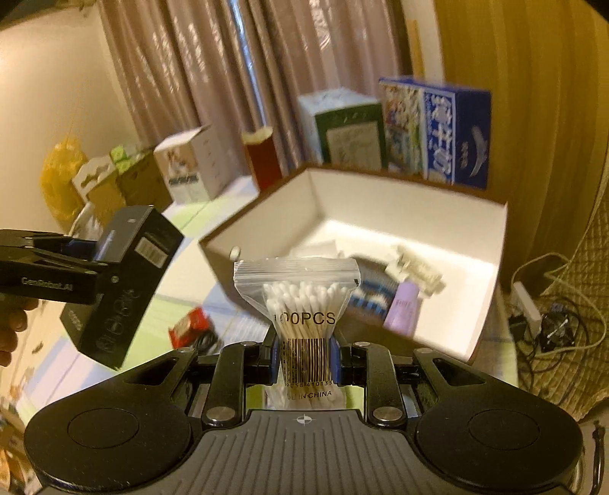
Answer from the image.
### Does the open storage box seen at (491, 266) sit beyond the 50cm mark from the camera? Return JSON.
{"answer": false}

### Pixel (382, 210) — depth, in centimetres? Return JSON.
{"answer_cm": 44.1}

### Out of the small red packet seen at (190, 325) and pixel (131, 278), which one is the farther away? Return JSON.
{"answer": "small red packet seen at (190, 325)"}

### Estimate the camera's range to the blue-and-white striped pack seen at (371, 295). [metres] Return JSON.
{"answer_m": 0.352}

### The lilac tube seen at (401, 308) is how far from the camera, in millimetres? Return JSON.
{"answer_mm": 328}

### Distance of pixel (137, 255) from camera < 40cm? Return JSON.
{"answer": true}

